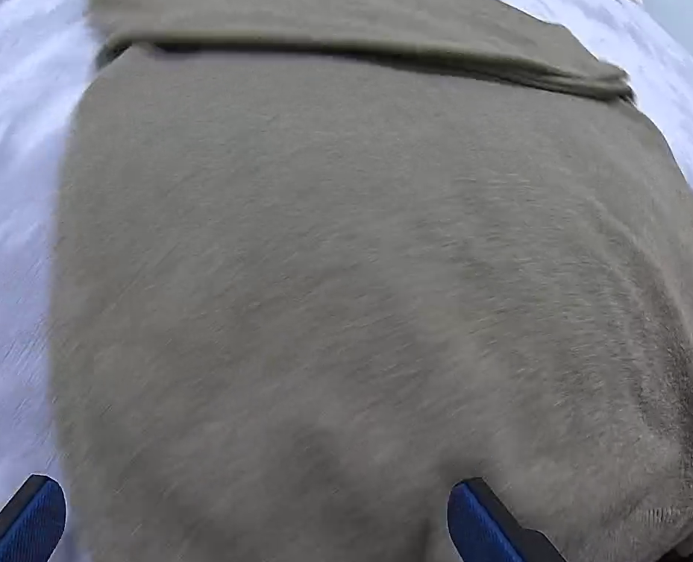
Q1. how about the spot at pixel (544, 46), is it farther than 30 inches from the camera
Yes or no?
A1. no

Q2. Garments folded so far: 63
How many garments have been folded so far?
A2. So far, 63 garments have been folded.

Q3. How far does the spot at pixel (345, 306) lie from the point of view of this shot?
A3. approx. 5.7 inches

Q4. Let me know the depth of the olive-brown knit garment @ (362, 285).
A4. approx. 5.9 inches

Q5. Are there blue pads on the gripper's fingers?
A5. Yes, there are.

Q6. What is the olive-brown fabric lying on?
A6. It is lying on a pale, whitish-lavender surface.

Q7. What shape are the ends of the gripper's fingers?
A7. Rounded at the tips

